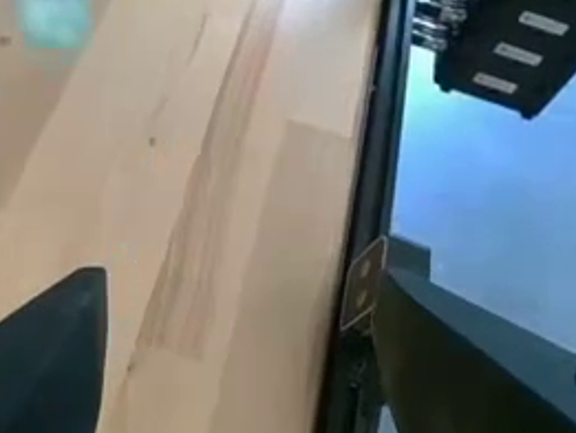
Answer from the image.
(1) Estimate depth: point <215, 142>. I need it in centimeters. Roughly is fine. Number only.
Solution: 45
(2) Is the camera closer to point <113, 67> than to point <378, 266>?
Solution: No
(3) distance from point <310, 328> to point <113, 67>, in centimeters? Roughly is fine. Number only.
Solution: 21
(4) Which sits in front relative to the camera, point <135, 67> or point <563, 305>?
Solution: point <135, 67>
